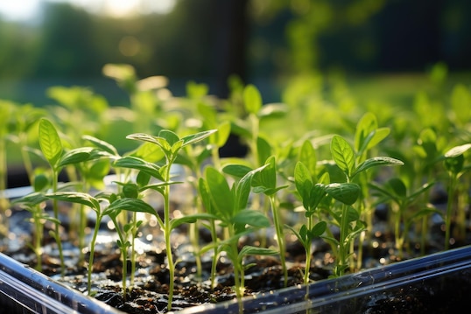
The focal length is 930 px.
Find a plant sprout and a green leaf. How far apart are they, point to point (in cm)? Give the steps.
Plant sprout: pixel (165, 180), depth ~ 43.3 cm
Green leaf: pixel (76, 198), depth ~ 42.5 cm
Gap in the image plane ~ 4.1 cm
Depth gap = 43.3 - 42.5 = 0.8 cm
Straight-line distance = sqrt(gap in the image plane**2 + depth gap**2) = sqrt(4.1**2 + 0.8**2) = 4.2 cm
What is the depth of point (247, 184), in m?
0.421
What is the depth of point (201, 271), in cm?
51.3
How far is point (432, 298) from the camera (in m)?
0.456
